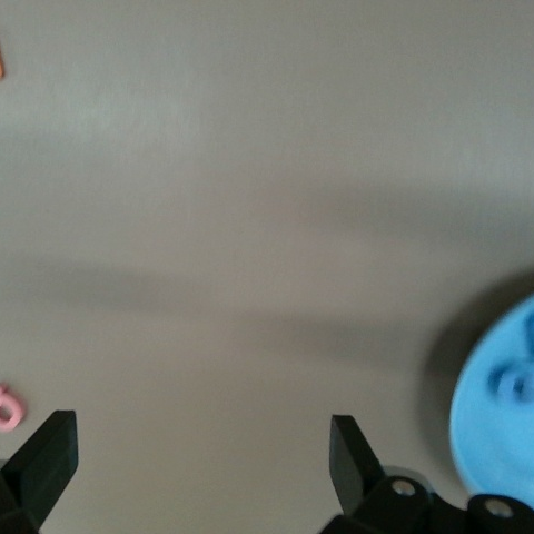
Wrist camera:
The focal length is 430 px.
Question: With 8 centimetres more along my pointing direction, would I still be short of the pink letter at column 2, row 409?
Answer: Yes

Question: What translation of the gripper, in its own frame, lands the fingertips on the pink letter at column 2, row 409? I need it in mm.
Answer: 178 left / 68 down / 182 forward

